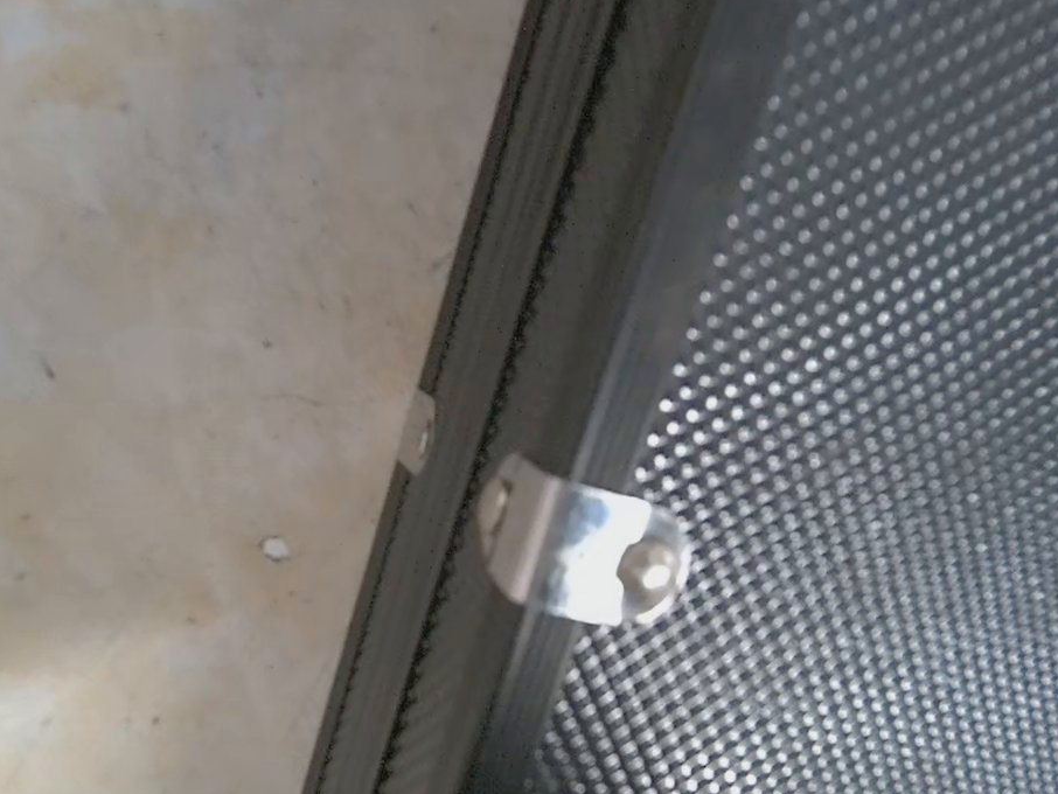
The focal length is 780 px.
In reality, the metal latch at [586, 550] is 1 centimeter wide.
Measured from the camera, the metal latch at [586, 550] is 7 centimeters away.
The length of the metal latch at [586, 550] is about 2 centimeters.
